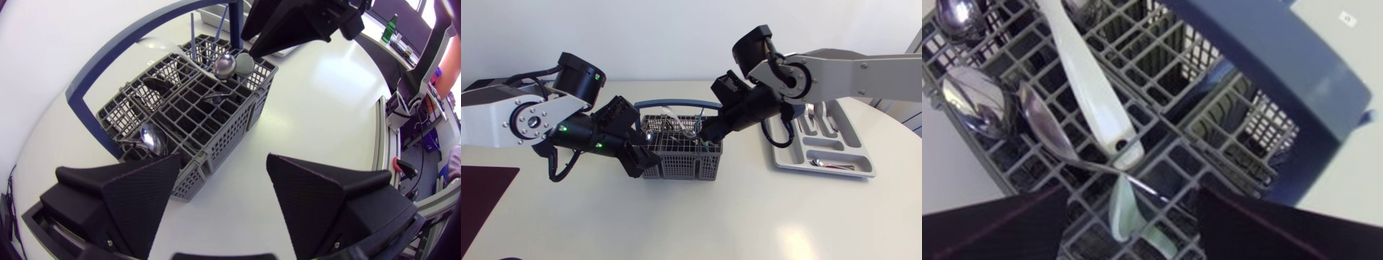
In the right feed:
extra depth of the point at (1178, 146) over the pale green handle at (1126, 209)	2.2 centimetres
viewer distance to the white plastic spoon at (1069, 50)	14.0 centimetres
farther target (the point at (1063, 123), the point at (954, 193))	The point at (954, 193)
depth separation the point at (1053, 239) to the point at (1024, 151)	4.7 centimetres
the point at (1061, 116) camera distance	17.0 centimetres
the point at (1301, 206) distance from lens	26.7 centimetres
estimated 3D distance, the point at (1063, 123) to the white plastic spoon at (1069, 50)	3.9 centimetres
